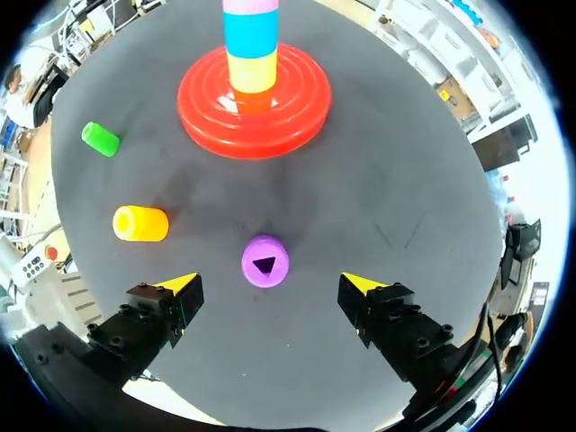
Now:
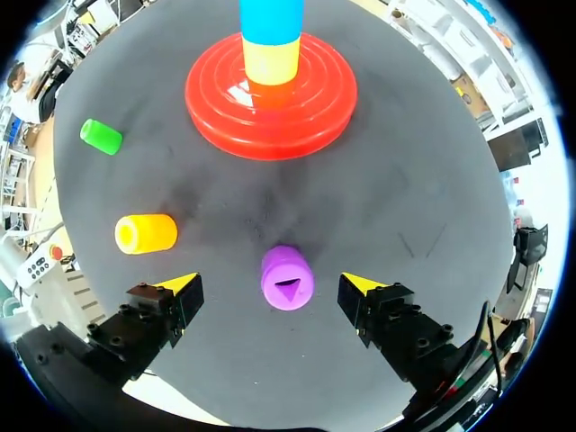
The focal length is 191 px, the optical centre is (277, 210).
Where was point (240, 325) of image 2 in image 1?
[227, 313]
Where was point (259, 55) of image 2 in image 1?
[242, 67]
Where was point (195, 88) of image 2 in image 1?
[187, 96]
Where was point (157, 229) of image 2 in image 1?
[151, 221]
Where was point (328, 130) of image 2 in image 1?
[303, 131]
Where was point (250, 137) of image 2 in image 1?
[234, 139]
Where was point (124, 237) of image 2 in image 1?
[121, 224]
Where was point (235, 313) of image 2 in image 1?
[222, 301]
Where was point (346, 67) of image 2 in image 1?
[322, 74]
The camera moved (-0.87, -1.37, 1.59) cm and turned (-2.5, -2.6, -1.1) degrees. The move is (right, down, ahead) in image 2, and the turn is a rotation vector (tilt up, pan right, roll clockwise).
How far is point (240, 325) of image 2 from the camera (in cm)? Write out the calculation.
In image 1: (227, 313)
Lens distortion: too large to triangulate
Depth by eye ≈ 14.6 cm
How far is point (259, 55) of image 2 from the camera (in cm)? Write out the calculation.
In image 1: (242, 67)
Lens distortion: too large to triangulate
Depth by eye ≈ 10.6 cm
